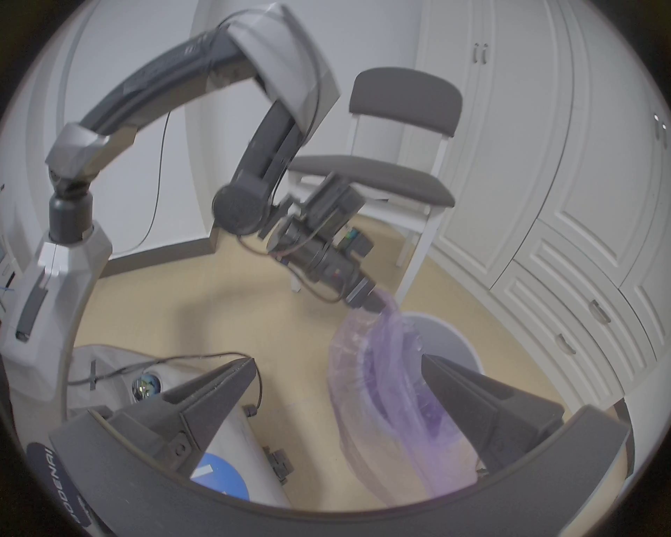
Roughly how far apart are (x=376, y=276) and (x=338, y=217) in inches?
23.47

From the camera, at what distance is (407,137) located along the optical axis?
2.746ft

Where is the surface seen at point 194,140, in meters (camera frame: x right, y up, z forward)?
(-0.574, 0.528, 0.523)

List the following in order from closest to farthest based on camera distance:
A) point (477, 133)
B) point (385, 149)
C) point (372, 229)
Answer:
point (477, 133)
point (385, 149)
point (372, 229)

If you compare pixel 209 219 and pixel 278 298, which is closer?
pixel 278 298

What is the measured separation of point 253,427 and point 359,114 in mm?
999

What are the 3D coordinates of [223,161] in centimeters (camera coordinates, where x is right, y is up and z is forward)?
(-56.7, 54.8, 74.8)

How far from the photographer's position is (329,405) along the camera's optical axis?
0.381 metres

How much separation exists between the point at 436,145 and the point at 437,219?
2.283 feet

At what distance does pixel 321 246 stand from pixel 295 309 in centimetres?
41.5

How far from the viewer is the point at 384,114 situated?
0.499m

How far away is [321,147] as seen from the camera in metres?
0.869

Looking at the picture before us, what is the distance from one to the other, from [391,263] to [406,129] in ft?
2.523

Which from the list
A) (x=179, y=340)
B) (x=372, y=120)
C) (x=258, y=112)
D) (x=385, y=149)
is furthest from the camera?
(x=385, y=149)

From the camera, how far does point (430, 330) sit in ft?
1.048

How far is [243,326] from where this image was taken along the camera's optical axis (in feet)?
1.686

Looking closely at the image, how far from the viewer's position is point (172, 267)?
66.4 cm

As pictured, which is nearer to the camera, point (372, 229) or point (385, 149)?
point (385, 149)

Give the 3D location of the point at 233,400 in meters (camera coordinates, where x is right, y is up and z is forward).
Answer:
(-0.049, -0.063, 0.068)

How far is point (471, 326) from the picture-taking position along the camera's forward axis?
593 mm

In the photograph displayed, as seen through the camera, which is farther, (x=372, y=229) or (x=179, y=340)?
(x=372, y=229)

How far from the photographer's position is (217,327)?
0.494 meters

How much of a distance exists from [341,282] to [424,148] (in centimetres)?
94.5
